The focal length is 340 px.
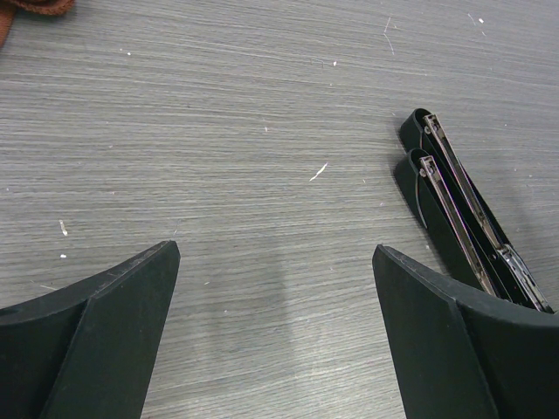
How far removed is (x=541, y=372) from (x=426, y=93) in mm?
357

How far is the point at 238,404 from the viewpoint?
0.676 feet

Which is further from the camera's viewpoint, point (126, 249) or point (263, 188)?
point (263, 188)

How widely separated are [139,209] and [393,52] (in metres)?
0.31

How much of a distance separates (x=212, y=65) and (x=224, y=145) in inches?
2.98

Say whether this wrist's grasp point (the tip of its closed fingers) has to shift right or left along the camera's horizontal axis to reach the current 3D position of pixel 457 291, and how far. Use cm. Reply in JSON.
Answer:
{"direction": "right", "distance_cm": 5.0}

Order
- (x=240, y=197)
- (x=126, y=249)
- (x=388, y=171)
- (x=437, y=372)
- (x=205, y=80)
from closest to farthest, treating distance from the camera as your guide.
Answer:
(x=437, y=372) < (x=126, y=249) < (x=240, y=197) < (x=205, y=80) < (x=388, y=171)

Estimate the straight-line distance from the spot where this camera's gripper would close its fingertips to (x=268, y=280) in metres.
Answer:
0.10

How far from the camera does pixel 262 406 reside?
21.0cm

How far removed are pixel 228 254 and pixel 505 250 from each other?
228 mm

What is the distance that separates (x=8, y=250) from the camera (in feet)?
0.64

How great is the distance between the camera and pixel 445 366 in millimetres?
85

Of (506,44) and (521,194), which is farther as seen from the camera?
(506,44)

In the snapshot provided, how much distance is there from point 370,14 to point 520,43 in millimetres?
238

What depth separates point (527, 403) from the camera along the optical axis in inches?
2.44

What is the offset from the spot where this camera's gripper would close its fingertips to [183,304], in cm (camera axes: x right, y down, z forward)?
(-5.8, 4.2, 6.6)

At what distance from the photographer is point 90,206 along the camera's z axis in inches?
8.58

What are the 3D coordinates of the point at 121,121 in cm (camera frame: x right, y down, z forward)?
(-11.3, -6.4, 24.3)

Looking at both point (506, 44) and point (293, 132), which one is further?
point (506, 44)

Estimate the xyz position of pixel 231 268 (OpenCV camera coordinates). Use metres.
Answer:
(-0.033, 0.039, 0.233)

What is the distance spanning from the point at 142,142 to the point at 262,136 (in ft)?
0.30

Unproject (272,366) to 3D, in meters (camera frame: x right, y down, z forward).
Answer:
(-0.005, 0.100, 0.220)

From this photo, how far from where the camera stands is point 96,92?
0.24 m

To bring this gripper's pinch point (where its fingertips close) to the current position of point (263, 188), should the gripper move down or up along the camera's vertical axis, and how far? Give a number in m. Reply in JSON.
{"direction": "up", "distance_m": 0.034}

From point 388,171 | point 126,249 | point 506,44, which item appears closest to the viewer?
point 126,249

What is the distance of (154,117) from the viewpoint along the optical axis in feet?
0.83

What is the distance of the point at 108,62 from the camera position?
0.26 meters
